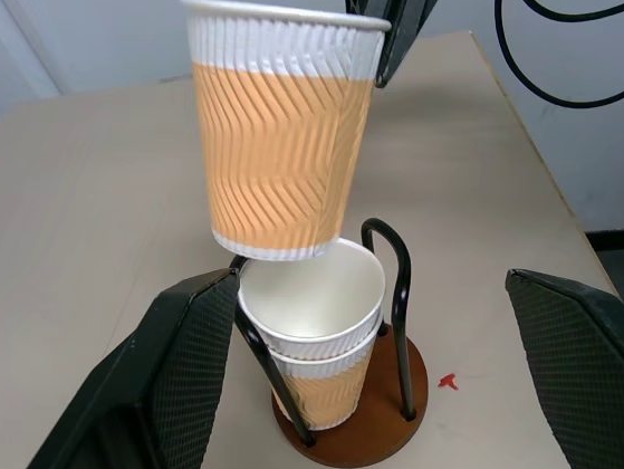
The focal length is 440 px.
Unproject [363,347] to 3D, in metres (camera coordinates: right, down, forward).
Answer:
(0.025, 0.055, 0.211)

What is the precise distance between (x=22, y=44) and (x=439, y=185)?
856 mm

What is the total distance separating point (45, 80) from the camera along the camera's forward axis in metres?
0.900

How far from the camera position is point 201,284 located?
0.086 metres

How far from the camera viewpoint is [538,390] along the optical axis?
0.088 metres

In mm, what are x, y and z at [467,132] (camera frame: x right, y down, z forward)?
(166, -110, 467)

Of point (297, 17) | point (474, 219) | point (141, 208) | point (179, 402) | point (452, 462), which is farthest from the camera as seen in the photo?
point (141, 208)

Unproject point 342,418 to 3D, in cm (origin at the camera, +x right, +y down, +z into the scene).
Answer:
(1.8, 10.8, 25.4)

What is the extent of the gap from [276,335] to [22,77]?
97.0 centimetres

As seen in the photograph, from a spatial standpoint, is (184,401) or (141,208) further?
(141,208)

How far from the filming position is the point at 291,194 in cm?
16.3

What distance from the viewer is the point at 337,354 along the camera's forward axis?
0.662 feet

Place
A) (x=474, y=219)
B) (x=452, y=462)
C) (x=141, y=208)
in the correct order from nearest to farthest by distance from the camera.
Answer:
(x=452, y=462)
(x=474, y=219)
(x=141, y=208)

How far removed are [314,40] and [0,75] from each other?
101.7 centimetres

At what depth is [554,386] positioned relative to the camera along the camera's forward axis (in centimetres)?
8.1

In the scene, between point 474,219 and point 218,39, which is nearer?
point 218,39

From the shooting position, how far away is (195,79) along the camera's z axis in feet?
0.526

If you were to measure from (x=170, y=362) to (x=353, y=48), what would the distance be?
112mm

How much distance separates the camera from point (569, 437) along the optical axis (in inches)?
2.98

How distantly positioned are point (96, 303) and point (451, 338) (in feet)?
1.007

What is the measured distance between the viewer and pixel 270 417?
0.948 feet

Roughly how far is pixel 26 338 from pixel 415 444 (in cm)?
33.9

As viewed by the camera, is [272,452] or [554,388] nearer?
[554,388]
